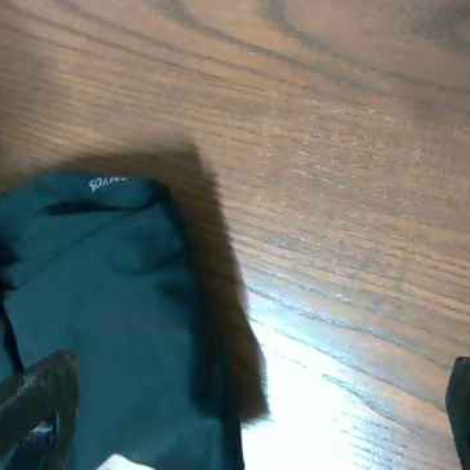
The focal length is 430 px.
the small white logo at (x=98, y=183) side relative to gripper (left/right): left
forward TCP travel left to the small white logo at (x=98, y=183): 186 mm
